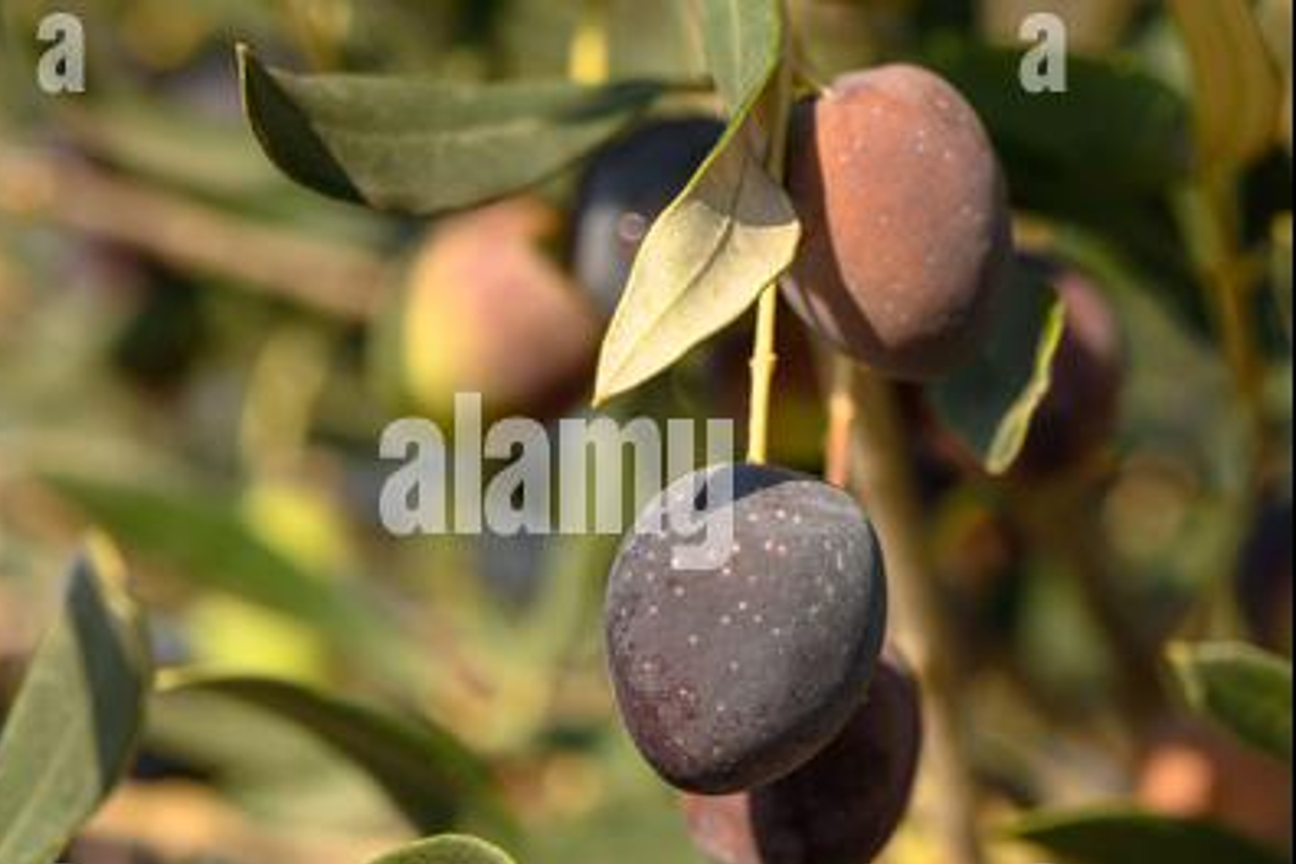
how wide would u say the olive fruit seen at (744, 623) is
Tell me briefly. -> I'd put it at 1.8 centimeters.
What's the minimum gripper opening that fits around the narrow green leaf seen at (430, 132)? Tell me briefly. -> 1.0 centimeters, roughly.
